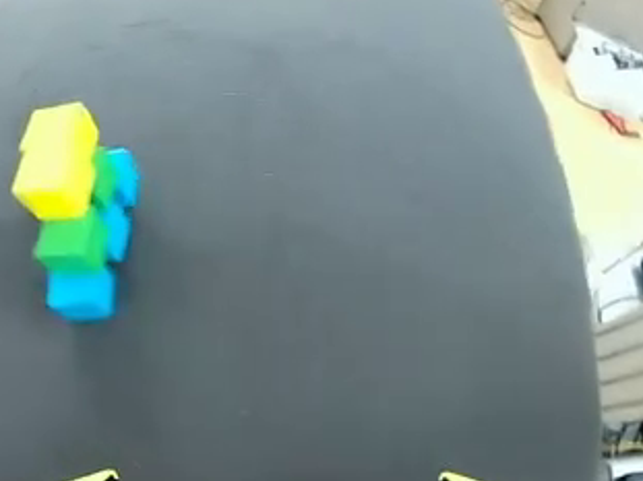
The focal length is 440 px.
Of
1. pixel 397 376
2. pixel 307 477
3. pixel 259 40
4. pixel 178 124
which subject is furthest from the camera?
pixel 259 40

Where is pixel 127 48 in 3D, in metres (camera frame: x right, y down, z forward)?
(-0.178, -0.194, 0.362)

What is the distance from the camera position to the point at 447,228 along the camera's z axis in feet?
0.971

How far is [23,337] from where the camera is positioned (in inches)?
9.19

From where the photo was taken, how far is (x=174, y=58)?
356mm

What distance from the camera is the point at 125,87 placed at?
33.7cm

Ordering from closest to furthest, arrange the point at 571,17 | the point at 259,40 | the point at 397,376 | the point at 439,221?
the point at 397,376 → the point at 439,221 → the point at 259,40 → the point at 571,17

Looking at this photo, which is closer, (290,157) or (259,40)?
(290,157)

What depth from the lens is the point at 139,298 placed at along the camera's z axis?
0.254 m

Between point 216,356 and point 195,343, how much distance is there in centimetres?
1.5

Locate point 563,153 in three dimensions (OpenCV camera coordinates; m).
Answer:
(0.862, -0.343, 1.370)

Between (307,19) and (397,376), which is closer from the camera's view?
(397,376)

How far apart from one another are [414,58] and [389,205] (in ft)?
0.565

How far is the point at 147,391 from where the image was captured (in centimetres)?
22.8

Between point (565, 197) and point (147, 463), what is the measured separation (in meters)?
0.365

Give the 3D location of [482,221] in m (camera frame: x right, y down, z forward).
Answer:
(0.117, -0.017, 0.302)

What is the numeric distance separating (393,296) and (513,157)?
17.0cm

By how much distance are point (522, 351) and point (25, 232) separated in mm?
360

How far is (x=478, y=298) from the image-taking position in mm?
275

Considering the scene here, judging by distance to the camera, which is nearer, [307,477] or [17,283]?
[307,477]

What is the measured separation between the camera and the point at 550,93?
4.999ft

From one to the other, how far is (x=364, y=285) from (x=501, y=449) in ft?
0.445

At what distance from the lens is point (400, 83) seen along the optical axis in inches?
14.14
